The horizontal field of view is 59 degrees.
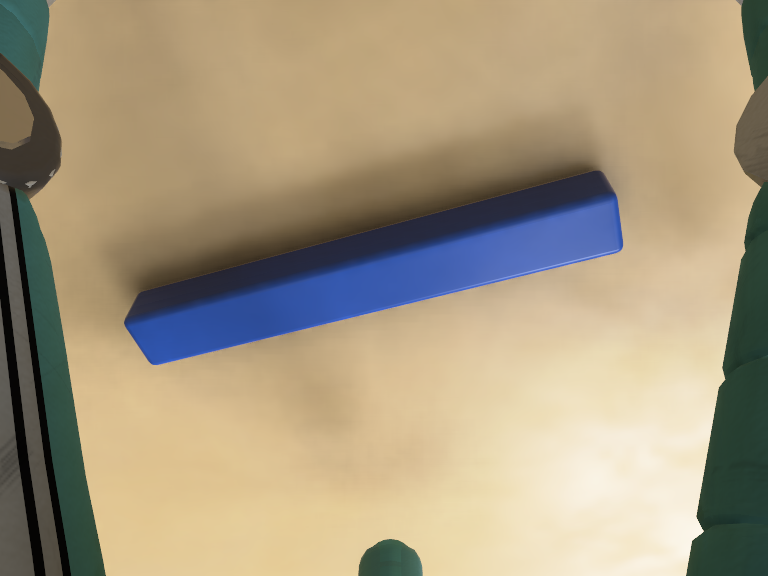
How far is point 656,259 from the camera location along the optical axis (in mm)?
170

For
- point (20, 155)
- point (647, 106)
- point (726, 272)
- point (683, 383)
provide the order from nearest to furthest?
point (20, 155), point (647, 106), point (726, 272), point (683, 383)

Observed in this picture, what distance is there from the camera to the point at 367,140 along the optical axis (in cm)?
15.3

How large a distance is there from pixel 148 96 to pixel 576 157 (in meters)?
0.096

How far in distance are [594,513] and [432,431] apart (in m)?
0.068

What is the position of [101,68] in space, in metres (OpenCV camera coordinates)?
(-0.060, -0.047, 0.144)

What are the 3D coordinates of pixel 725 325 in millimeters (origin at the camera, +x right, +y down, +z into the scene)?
(91, 10, 182)

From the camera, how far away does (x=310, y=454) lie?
0.213m

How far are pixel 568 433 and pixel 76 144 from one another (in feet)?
0.512

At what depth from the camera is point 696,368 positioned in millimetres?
191

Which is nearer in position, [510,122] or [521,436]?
[510,122]

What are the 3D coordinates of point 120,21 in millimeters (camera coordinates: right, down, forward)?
(-54, -54, 138)

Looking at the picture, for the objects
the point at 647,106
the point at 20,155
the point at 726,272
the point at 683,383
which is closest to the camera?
the point at 20,155

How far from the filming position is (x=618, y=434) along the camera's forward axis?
206 mm

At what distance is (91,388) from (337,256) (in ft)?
0.299

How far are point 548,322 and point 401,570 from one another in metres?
0.078

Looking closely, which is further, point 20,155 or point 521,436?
point 521,436

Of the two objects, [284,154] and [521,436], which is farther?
[521,436]

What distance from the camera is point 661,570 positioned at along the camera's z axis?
24.7 cm

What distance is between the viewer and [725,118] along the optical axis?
149 mm

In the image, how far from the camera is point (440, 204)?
16.2 cm

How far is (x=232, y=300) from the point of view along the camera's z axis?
0.161 m

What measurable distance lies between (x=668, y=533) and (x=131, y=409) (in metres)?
0.183
